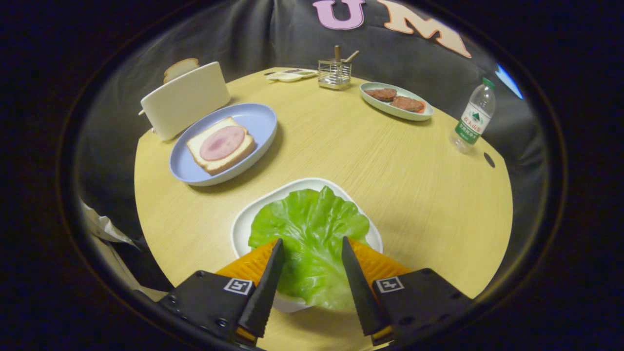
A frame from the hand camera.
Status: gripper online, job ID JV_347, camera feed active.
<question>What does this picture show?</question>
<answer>A two-jawed gripper is over a plate of lettuce on a wooden table, with a toaster, a plate of bread topped with a pink slice, a dish of brown patties and a water bottle also on the table.</answer>
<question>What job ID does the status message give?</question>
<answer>JV_347</answer>
<question>In this picture, how far from the camera is the round wooden table at <390, 161>?</question>
<answer>232 mm, roughly.</answer>
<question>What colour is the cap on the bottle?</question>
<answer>The bottle's cap is green.</answer>
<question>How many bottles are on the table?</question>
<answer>There is one bottle on the table.</answer>
<question>So which is further, the small flat tray at <291, 74> or the point at <396, 101>?</question>
<answer>My answer is the small flat tray.</answer>
<question>If I drew a straight line from the leafy greens at <312, 239> to pixel <450, 196>, how long would it be?</question>
<answer>About 228 mm, straight-line.</answer>
